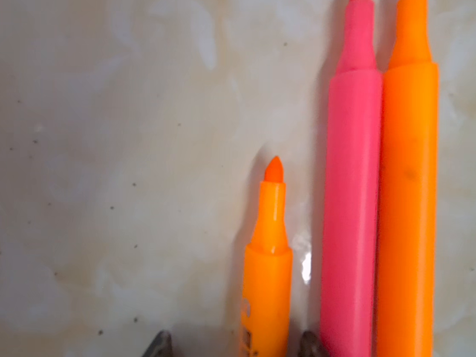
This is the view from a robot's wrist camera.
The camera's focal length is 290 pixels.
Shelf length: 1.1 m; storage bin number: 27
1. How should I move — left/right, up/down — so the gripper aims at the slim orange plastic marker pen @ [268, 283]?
right: 1.1 centimeters; up: 2.5 centimeters
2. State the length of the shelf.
The shelf is 1.1 m long.
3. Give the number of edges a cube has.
Twelve edges
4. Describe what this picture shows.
Brightly coloured marker pens lie on a pale, speckled surface, with dark gripper tips just visible at the bottom edge.
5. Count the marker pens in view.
There are three marker pens.
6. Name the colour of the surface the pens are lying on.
The surface is a pale greyish beige.
